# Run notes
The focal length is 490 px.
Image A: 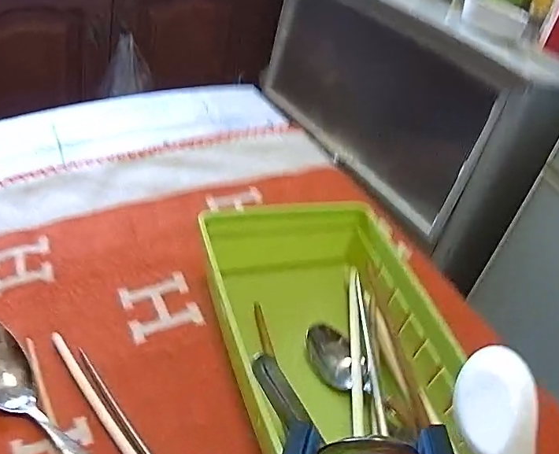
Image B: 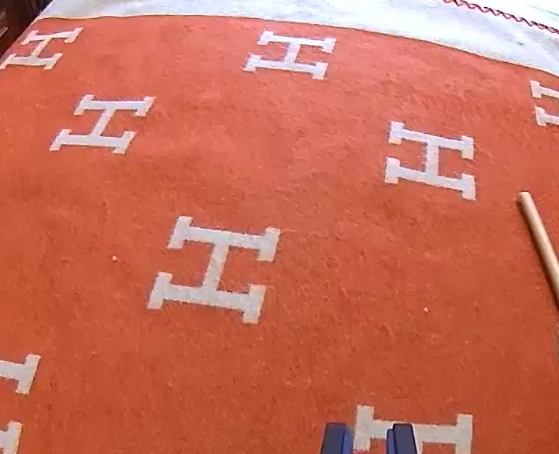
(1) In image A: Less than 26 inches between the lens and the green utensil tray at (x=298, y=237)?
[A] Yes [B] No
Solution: [A]
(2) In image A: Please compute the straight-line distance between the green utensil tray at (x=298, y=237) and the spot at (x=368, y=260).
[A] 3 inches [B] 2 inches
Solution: [B]
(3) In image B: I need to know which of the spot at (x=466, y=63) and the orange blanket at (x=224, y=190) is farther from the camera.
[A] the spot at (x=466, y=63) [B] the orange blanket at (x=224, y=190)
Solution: [A]
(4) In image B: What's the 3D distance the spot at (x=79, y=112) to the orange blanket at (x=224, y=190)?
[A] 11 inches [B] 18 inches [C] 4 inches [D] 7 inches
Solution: [C]
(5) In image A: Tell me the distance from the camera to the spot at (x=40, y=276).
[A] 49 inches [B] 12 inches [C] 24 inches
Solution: [B]
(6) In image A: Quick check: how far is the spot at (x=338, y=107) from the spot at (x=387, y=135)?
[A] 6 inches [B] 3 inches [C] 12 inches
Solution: [A]
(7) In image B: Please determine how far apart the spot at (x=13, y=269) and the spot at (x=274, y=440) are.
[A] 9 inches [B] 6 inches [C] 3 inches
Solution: [B]
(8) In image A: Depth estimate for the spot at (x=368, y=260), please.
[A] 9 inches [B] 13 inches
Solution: [B]
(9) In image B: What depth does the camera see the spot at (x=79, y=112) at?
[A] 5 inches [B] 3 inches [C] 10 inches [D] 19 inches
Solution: [C]
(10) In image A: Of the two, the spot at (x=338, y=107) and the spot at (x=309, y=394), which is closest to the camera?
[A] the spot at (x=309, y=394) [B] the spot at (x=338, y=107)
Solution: [A]
